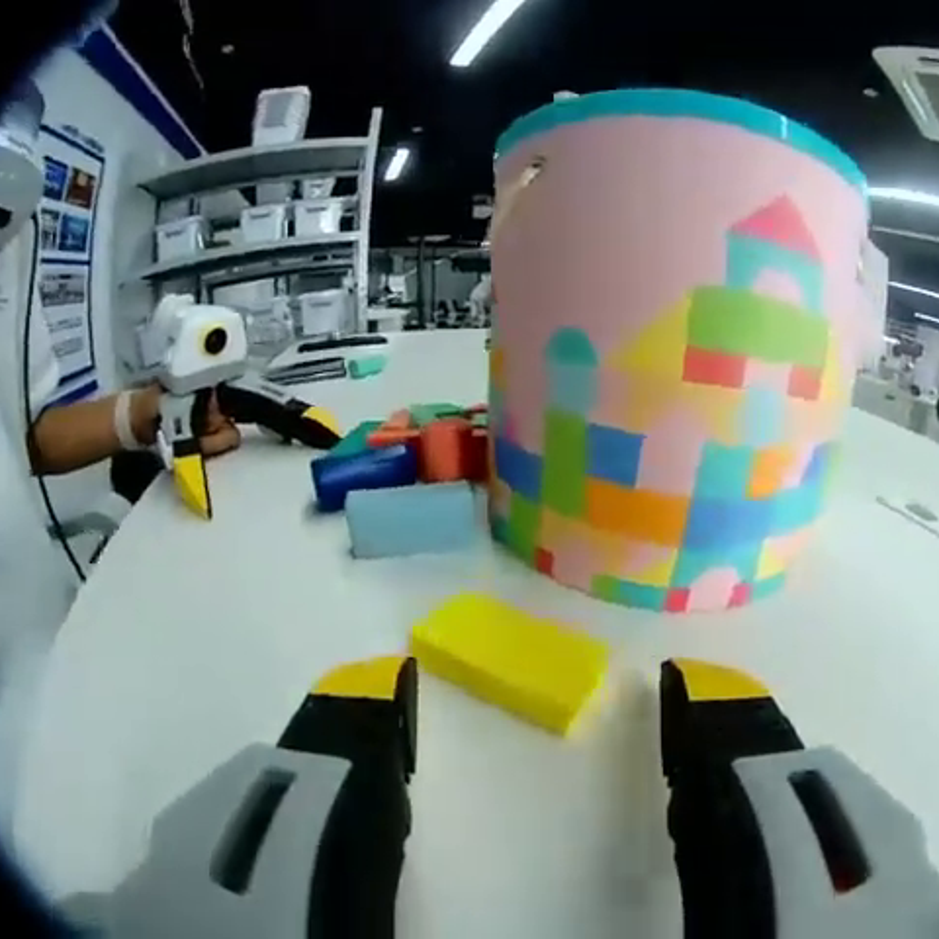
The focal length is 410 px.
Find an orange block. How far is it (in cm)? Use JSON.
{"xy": [650, 517], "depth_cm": 14.1}
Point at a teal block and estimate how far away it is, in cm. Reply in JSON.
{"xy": [722, 470], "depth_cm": 12.8}
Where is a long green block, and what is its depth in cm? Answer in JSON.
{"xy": [732, 321], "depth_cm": 10.9}
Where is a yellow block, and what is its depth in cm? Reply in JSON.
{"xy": [515, 660], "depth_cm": 11.6}
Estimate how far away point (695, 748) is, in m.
0.06
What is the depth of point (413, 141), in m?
2.97
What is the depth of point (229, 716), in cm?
9.2
